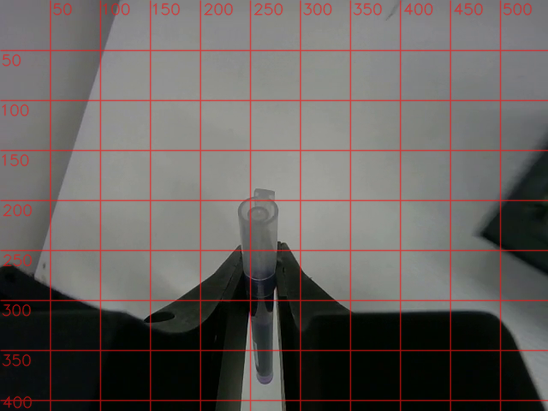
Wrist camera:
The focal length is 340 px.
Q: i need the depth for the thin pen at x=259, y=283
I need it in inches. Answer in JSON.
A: {"estimate_in": 4.7}
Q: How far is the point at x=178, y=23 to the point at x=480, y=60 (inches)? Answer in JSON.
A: {"estimate_in": 16.4}
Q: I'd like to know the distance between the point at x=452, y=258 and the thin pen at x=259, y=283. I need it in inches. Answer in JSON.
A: {"estimate_in": 7.5}
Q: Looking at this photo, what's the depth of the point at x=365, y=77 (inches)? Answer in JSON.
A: {"estimate_in": 12.2}
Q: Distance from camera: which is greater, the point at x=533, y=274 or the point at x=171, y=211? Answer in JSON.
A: {"estimate": "point at x=171, y=211"}
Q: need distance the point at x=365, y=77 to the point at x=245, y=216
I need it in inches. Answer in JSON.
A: {"estimate_in": 10.0}
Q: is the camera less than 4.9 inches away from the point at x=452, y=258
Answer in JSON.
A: {"estimate": false}
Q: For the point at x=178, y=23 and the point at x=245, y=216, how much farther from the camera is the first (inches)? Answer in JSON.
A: {"estimate_in": 15.3}
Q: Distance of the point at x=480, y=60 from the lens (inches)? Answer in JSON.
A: {"estimate_in": 10.1}
